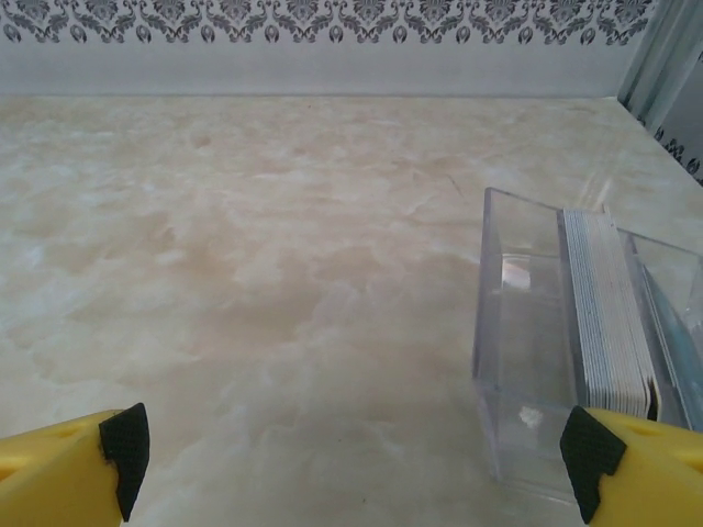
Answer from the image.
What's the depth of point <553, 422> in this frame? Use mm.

About 183 millimetres

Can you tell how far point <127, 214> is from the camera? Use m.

About 0.278 metres

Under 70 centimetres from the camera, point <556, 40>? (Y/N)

Y

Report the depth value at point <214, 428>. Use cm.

About 18.0 centimetres

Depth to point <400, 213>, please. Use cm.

About 28.2 centimetres

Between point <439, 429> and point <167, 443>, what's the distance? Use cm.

About 11.3 centimetres

